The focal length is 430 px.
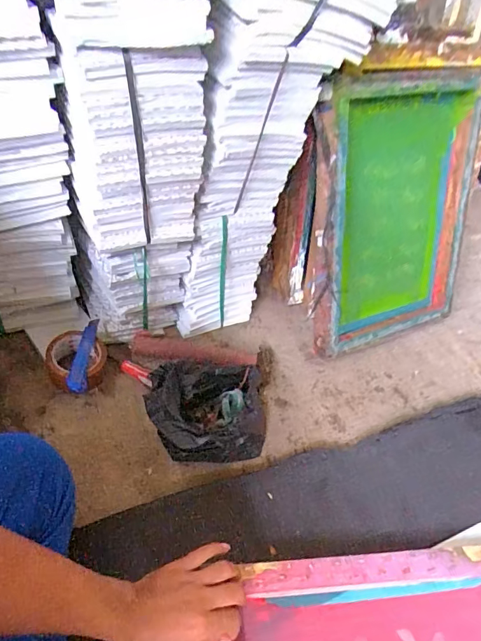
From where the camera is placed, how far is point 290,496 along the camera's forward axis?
0.637 metres

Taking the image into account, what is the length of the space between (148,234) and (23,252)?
0.662ft

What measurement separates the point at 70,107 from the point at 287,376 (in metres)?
0.551

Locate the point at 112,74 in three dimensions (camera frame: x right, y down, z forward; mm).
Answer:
(-147, -273, 514)

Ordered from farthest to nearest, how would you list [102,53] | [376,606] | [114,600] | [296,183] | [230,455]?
[296,183] > [230,455] > [376,606] > [102,53] > [114,600]

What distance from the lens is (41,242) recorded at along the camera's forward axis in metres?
0.664

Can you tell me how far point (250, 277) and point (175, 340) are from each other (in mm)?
193

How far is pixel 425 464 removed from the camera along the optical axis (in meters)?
0.713

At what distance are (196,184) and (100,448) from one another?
42.8cm

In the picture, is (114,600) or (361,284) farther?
(361,284)

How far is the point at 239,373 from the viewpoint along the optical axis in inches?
27.84

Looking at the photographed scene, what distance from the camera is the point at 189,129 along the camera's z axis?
59.5 cm

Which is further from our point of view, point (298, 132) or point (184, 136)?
point (298, 132)

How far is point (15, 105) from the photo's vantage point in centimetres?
54.2

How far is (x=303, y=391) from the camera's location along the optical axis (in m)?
0.804

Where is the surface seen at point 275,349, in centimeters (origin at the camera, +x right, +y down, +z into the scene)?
(6.7, 6.3, 86.7)

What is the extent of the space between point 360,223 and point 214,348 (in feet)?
1.149

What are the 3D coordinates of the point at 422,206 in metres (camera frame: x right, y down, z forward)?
(0.342, -0.209, 0.902)

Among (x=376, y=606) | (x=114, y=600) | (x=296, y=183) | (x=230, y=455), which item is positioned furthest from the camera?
(x=296, y=183)

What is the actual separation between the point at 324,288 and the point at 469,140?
366 mm

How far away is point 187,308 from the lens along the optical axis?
0.821 meters

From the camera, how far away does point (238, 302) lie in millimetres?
880

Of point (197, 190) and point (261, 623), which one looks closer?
point (261, 623)
